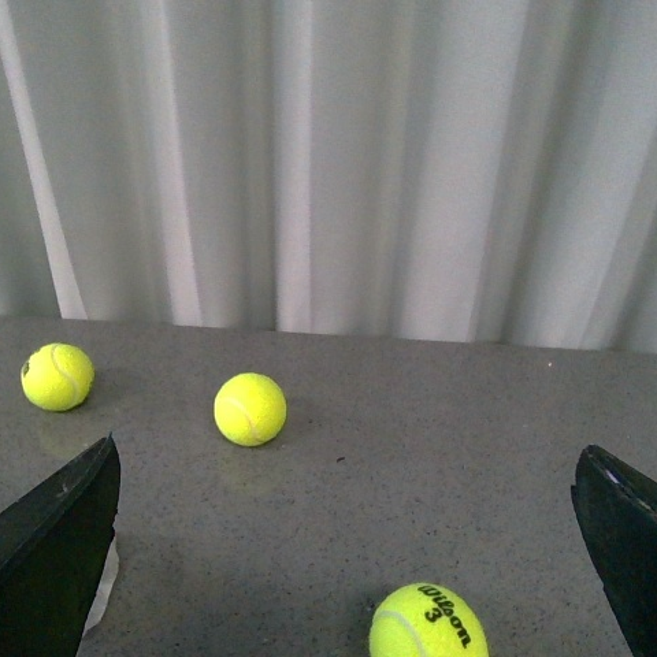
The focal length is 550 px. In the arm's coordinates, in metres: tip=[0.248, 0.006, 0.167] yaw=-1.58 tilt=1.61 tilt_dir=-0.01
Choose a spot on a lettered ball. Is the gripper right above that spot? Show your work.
Lettered ball: pixel (427, 623)
Where the gripper would land: below the image
Error right in the image ≈ 0.060 m
Error up in the image ≈ 0.116 m
Image right, in the arm's axes = (cos(yaw), sin(yaw)) = (cos(-1.58), sin(-1.58)) = (-0.009, -1.000)
Image up, in the arm's axes = (-sin(yaw), cos(yaw)) = (1.000, -0.009)
Move = error right × image right + error up × image up = 0.060 × (-0.009, -1.000) + 0.116 × (1.000, -0.009) = (0.115, -0.061) m
Goal = tip + move = (0.248, 0.006) + (0.115, -0.061) = (0.363, -0.055) m
Distance to move = √(0.115² + (-0.061)²) = 0.130 m
Lined up (within 0.02 m)? 0.130 ≥ 0.02, so no
